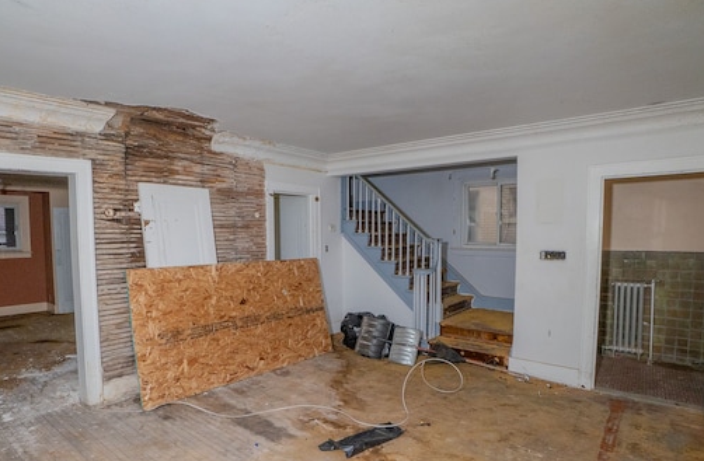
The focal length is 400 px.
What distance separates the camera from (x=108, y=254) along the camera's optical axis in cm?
340

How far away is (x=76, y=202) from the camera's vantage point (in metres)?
3.27

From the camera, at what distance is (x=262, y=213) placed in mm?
4784

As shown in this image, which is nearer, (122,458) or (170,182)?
(122,458)

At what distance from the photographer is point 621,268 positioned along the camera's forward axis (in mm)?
5029

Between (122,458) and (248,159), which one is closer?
(122,458)

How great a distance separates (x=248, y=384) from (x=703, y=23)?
13.4ft

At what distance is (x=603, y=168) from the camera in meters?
3.87

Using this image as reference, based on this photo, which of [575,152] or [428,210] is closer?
[575,152]

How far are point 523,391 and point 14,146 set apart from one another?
4.78 metres

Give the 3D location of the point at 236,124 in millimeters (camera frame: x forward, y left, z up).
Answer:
(3846, 1111, 1007)

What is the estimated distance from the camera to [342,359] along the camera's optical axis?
4.77 metres

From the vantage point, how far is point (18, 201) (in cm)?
701

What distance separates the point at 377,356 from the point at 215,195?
8.70 ft

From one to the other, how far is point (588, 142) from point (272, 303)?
3543 mm

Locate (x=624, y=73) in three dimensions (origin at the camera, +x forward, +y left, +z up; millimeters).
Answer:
(2720, -1709, 982)

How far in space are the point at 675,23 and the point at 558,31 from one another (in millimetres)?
516

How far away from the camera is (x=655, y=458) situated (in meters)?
2.72

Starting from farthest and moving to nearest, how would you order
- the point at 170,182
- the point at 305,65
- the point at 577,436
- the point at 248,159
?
the point at 248,159, the point at 170,182, the point at 577,436, the point at 305,65

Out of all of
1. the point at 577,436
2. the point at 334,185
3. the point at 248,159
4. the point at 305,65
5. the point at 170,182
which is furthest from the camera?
the point at 334,185

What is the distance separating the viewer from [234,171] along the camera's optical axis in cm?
449

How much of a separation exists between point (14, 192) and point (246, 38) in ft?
24.1

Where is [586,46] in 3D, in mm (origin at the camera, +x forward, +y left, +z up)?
(2319, -1256, 983)
